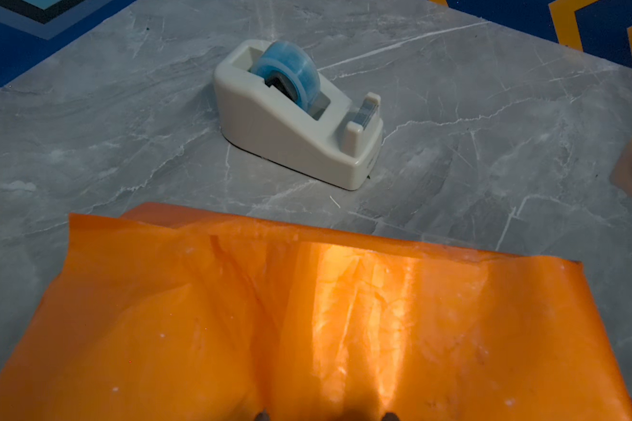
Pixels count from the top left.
**How long would the white tape dispenser be if I held it up to a ruler? [cm] A rough figure will do.**
12 centimetres

**Estimate the camera's range to the white tape dispenser. [cm] A rough figure will do.**
21 centimetres

